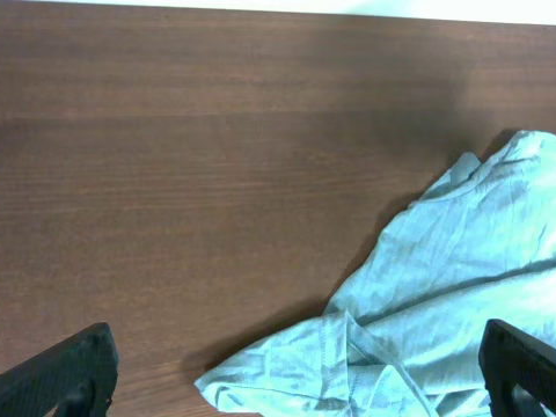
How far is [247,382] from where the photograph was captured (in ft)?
1.047

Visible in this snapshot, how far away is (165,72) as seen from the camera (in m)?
0.421

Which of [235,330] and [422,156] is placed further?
[422,156]

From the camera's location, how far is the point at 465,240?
40.9 cm

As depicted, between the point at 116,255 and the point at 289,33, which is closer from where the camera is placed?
the point at 116,255

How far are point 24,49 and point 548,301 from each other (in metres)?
0.625

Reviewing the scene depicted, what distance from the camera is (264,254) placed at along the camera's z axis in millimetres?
370

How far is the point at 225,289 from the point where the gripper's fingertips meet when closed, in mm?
267

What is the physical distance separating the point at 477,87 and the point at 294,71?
0.252m

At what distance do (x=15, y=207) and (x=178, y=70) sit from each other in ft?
0.695

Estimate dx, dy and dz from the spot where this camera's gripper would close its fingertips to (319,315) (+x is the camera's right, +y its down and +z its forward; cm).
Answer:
(3.5, 6.9, 26.4)

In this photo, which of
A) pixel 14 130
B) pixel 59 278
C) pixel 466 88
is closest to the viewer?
pixel 59 278

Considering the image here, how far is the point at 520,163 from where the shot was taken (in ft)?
1.449

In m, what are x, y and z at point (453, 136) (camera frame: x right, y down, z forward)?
(0.219, -0.090, 0.456)

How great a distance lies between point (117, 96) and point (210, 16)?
0.152 meters

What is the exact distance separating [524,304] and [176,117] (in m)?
0.427

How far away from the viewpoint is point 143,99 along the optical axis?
406mm

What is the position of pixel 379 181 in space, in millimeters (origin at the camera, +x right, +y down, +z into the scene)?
(114, -31, 418)

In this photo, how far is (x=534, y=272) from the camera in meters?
0.407

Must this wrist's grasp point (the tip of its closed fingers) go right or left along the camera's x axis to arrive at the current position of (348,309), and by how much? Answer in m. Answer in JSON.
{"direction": "right", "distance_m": 0.063}

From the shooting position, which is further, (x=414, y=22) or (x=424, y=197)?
(x=414, y=22)

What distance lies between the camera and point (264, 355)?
33.2cm

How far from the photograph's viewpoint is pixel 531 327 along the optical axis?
1.266 feet

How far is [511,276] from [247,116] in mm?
345

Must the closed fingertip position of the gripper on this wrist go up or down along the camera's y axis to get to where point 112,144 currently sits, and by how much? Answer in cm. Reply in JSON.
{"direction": "up", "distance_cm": 9.8}

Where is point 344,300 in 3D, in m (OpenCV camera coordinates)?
(0.066, 0.091, 0.366)

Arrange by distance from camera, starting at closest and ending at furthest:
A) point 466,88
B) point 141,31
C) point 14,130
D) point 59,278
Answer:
point 59,278 → point 14,130 → point 141,31 → point 466,88
